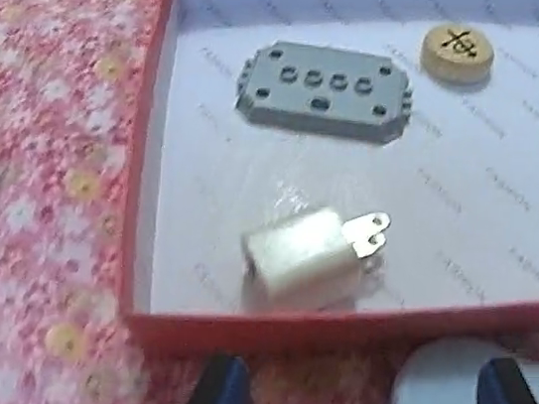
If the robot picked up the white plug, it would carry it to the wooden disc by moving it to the right in the frame.
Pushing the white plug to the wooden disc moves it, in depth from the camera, farther
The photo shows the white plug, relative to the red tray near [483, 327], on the left.
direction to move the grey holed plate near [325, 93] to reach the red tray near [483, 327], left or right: right
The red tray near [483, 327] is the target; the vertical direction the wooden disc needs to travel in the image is down.
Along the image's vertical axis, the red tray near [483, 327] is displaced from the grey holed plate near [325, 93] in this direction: down.
